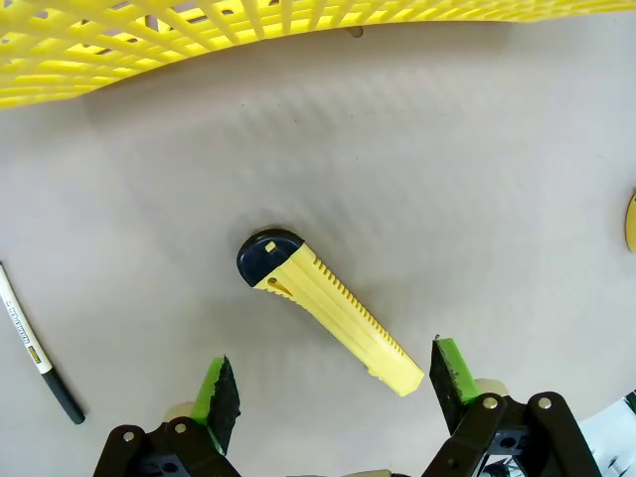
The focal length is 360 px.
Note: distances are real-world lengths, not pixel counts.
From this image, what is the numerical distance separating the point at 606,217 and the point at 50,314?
0.406 metres

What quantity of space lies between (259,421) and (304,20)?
9.60 inches

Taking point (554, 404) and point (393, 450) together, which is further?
point (393, 450)

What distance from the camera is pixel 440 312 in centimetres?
21.8

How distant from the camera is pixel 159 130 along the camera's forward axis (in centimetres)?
16.8

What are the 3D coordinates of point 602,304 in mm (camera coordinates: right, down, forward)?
(234, 41, 235)

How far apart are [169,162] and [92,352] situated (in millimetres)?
142

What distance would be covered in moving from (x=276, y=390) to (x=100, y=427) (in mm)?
157

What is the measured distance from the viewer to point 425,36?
16.4 centimetres

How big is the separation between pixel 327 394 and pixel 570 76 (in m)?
0.270

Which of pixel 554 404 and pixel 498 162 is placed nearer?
pixel 554 404

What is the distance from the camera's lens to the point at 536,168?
19.3cm

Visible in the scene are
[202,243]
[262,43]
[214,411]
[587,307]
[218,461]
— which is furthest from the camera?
[587,307]

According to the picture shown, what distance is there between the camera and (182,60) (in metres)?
0.158

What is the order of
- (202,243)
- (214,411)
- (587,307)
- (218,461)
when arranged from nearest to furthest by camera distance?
(218,461) < (214,411) < (202,243) < (587,307)

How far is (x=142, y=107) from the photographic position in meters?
0.163

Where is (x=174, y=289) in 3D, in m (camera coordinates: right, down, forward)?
(-0.087, 0.020, 0.197)

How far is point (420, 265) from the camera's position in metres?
0.206

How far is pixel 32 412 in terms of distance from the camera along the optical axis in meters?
0.220

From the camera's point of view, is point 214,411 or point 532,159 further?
point 532,159

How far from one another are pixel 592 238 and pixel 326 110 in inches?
8.30

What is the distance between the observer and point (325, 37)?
16.1cm

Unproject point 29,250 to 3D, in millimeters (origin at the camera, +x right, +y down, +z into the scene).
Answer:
(-193, -3, 179)
